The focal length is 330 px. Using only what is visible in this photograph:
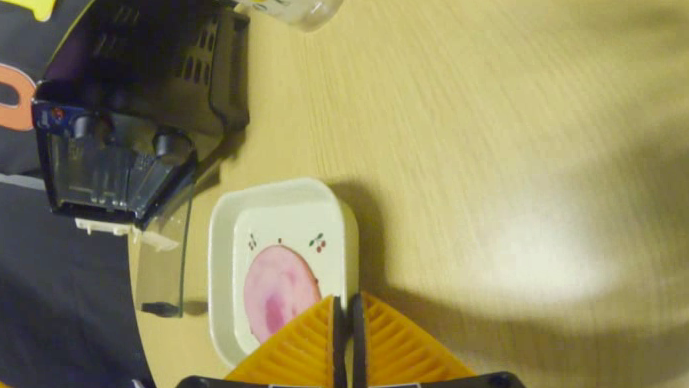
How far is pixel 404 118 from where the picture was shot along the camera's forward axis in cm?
16.7

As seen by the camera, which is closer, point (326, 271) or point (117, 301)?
point (326, 271)

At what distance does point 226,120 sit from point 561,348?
0.939ft

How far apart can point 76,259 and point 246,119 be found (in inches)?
33.39

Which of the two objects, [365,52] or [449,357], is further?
[365,52]

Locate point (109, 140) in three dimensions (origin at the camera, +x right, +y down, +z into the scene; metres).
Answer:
(-0.188, -0.045, 0.201)

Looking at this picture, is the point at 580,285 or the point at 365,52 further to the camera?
the point at 365,52

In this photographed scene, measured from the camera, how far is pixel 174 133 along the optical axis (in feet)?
0.73

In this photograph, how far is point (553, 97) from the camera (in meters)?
0.11

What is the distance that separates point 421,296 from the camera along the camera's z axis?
14.4 centimetres

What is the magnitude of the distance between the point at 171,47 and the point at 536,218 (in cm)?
31.4

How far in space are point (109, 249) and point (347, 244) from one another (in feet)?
2.84

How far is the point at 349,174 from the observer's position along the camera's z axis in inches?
7.43

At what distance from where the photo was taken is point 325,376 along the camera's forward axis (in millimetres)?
85

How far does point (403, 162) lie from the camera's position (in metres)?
0.17

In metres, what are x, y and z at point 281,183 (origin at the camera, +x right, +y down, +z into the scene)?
(-0.035, -0.006, 0.176)

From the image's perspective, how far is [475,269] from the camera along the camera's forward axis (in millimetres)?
129
